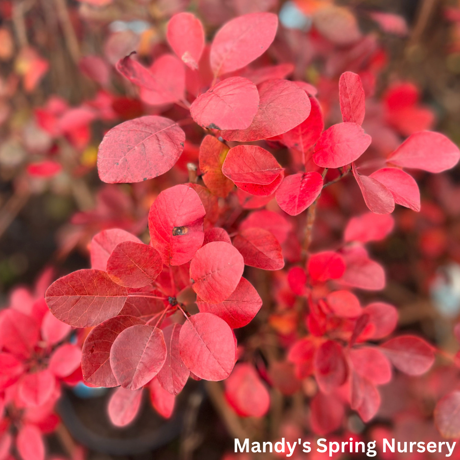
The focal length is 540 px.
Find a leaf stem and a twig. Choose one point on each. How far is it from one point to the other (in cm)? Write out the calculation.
Leaf stem: at (145, 295), depth ≈ 32.5 cm
Twig: at (310, 222), depth ≈ 34.6 cm
Offset in the image plane ≈ 11.1 cm
Depth offset = 34.6 − 32.5 = 2.1 cm
Total distance = √(offset in the image plane² + depth offset²) = √(11.1² + 2.1²) = 11.3 cm
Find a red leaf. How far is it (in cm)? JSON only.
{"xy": [275, 112], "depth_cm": 30.0}
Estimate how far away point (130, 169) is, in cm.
29.3
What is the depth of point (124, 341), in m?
0.293
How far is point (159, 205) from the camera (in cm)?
30.3
